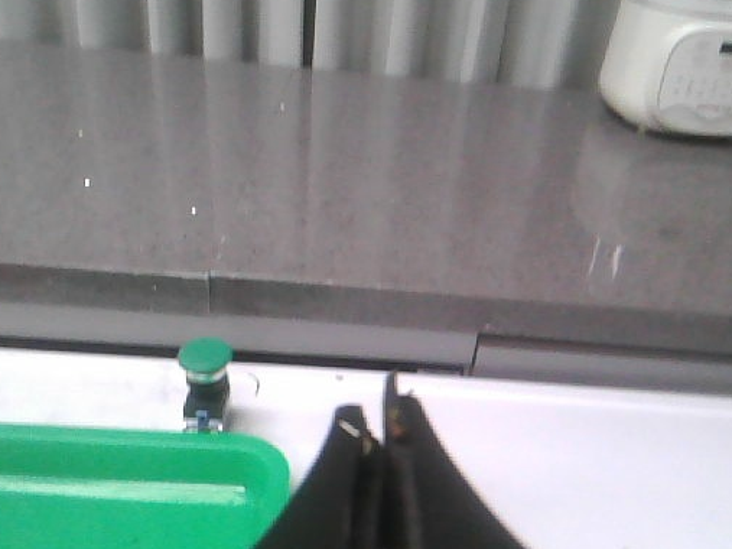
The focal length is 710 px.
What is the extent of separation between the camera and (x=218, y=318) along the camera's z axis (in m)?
0.601

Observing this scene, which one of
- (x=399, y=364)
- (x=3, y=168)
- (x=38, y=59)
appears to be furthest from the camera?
(x=38, y=59)

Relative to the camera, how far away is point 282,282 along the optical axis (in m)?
0.568

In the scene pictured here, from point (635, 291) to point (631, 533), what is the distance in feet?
0.647

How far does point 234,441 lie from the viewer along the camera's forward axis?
501mm

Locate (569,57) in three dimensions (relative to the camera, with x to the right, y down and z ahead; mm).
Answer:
(306, -326, 1067)

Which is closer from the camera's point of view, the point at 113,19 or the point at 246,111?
the point at 246,111

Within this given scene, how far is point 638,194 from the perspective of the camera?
0.772m

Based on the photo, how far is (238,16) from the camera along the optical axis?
40.51 inches

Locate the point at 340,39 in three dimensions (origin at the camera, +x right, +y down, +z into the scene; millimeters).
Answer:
(-37, -338, 1020)

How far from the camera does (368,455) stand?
0.094 meters

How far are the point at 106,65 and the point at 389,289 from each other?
2.099ft

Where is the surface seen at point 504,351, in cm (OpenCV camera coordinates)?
(12.0, 6.7, 61.9)

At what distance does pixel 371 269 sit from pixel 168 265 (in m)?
0.165

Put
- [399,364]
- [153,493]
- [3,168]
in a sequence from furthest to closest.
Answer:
[3,168] > [399,364] > [153,493]

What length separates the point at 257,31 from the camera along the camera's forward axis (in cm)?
105.7

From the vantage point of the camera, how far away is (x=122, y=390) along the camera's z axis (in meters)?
0.581

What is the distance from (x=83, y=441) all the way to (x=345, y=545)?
467 millimetres

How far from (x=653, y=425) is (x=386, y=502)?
561 millimetres

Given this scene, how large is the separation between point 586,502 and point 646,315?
0.519ft

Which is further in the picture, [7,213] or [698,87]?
[698,87]

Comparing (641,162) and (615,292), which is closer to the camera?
(615,292)

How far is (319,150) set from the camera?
2.625 feet
